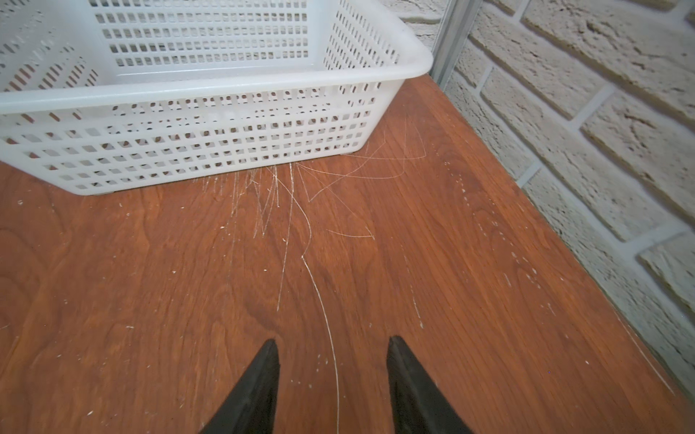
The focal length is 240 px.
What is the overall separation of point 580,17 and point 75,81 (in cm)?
53.0

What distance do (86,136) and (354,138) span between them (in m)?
0.205

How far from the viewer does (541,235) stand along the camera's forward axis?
24.4 cm

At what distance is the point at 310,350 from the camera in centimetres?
16.7

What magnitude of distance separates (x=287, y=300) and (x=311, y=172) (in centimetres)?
12.9

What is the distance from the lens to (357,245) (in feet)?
0.712

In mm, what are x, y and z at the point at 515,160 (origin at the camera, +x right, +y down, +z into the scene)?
(253, -67, 339)

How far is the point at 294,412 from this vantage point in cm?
14.7

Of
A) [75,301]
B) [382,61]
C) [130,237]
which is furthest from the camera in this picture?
[382,61]

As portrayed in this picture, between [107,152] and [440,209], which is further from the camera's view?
[440,209]

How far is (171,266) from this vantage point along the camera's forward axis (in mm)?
190

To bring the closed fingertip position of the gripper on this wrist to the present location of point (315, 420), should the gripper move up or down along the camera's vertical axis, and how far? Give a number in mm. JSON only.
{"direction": "down", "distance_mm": 67}

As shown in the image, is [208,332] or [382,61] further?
[382,61]

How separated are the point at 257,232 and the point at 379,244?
10.9 cm

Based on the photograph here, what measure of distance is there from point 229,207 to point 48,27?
0.846 feet

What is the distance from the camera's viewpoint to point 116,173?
0.198 metres

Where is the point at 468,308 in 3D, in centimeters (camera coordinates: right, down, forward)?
(10.8, 7.2, 19.5)

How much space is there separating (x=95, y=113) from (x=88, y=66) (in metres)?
0.229

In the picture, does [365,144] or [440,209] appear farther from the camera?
[365,144]

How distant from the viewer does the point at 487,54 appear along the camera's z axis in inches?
14.21

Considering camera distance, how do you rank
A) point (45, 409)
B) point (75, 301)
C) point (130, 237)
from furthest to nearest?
point (130, 237) → point (75, 301) → point (45, 409)

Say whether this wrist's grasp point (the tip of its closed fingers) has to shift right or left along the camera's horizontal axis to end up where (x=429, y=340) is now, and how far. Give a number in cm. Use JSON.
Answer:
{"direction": "right", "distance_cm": 7.1}

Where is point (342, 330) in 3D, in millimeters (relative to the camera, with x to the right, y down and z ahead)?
(6, 80, 176)

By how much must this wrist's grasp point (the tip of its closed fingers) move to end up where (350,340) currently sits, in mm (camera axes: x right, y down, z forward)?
(12, 35, 78)

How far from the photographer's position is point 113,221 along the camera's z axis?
0.207 meters

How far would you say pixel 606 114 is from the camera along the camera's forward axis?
0.781 ft

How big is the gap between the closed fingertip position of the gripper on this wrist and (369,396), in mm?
89
